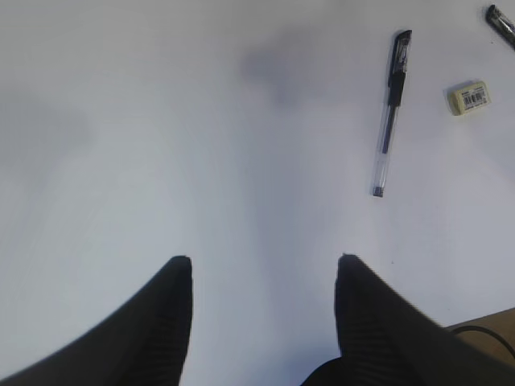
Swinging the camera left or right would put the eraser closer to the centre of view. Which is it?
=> right
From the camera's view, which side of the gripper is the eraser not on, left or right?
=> left
